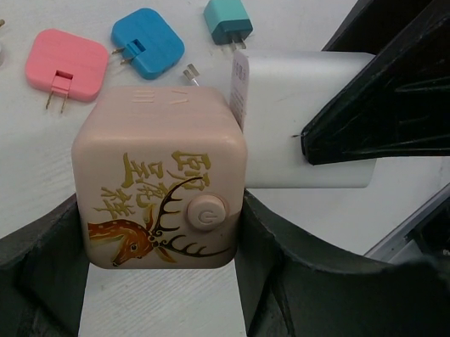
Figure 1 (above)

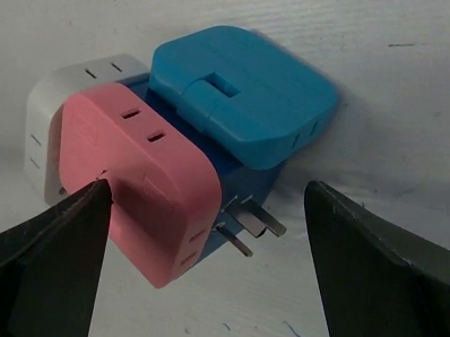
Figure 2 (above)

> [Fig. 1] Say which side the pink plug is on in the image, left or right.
left
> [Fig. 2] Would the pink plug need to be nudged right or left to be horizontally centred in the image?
right
